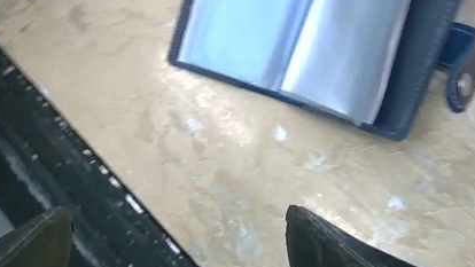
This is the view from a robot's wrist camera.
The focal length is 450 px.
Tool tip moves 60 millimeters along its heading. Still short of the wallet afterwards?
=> yep
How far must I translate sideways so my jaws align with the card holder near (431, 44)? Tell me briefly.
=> Maybe 121 millimeters to the right.
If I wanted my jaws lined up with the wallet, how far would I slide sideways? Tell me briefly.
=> Looks like 79 millimeters to the right.
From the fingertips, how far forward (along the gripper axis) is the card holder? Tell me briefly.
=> Looks like 97 millimeters.
